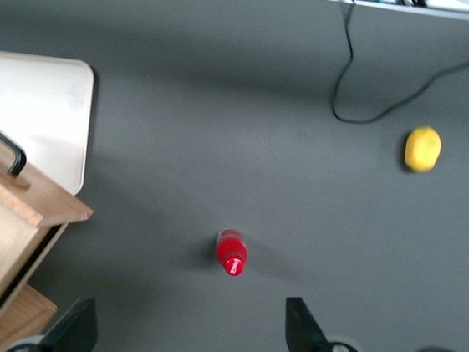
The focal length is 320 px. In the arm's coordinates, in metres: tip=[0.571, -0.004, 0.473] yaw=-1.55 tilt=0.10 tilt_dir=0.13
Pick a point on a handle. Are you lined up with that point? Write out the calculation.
Handle: at (17, 158)
Spot straight below the gripper: (207, 213)
Error right in the image: about -0.217 m
Error up in the image: about 0.093 m
Image right, in the arm's axes = (cos(yaw), sin(yaw)) = (cos(-1.55), sin(-1.55)) = (0.021, -1.000)
Image up, in the arm's axes = (-sin(yaw), cos(yaw)) = (1.000, 0.021)
Move = error right * image right + error up * image up = -0.217 * (0.021, -1.000) + 0.093 * (1.000, 0.021) = (0.088, 0.219) m
New position = tip + move = (0.571, -0.004) + (0.088, 0.219) = (0.659, 0.215) m
Distance to move = sqrt(0.088^2 + 0.219^2) = 0.236 m
Lined up (within 0.02 m)? 0.236 >= 0.02, so no
